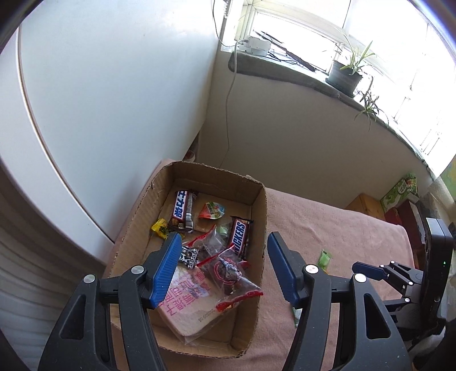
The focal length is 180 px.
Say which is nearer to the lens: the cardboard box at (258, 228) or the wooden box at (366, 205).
The cardboard box.
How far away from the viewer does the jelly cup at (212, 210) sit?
27.5 cm.
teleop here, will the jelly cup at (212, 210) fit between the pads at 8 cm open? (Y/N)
Y.
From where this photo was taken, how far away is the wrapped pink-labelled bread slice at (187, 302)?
16.7 cm.
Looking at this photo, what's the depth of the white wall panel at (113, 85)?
14.5 cm.
